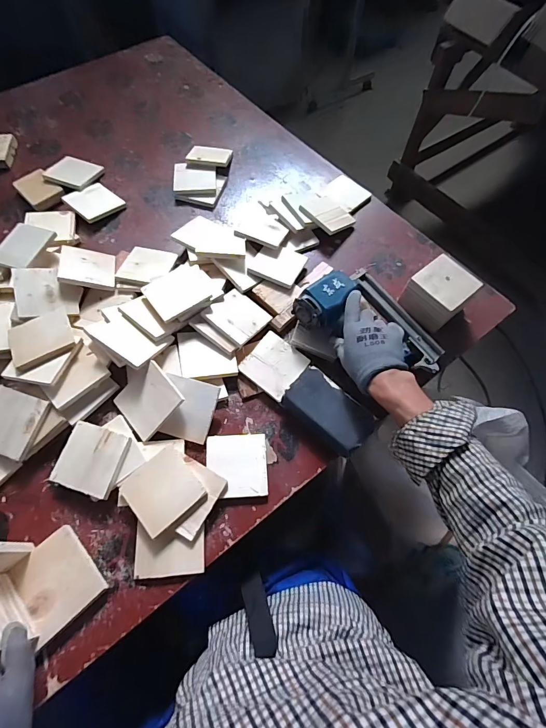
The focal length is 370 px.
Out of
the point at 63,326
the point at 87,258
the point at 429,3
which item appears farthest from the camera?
the point at 429,3

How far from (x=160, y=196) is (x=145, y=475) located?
0.581 metres

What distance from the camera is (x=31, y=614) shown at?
0.453 metres

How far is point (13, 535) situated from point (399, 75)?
8.752ft

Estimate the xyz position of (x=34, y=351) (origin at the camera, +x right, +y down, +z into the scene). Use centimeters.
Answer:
(-37.0, -2.0, 58.0)

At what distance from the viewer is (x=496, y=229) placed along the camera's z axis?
1377mm

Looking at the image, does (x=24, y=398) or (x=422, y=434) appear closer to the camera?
(x=422, y=434)

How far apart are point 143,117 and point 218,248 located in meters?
0.490

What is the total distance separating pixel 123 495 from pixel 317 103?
210.9cm

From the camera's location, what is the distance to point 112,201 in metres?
0.763

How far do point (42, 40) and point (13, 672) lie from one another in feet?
6.861

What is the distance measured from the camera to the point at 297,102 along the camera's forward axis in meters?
1.846

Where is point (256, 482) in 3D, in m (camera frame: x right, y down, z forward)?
(-0.024, 0.171, 0.541)

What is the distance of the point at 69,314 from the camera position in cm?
62.9

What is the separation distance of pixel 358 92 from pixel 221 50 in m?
0.732

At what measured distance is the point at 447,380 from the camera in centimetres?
132.5

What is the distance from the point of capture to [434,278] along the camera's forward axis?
631mm

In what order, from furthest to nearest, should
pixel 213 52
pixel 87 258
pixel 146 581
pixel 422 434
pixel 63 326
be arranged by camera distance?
pixel 213 52 → pixel 87 258 → pixel 63 326 → pixel 146 581 → pixel 422 434

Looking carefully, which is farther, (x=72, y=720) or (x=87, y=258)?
(x=87, y=258)

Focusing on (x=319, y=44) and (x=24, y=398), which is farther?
(x=319, y=44)

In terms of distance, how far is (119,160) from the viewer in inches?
32.78

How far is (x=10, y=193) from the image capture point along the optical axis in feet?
2.552

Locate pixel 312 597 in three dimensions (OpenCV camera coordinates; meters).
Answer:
(0.053, 0.317, 0.509)
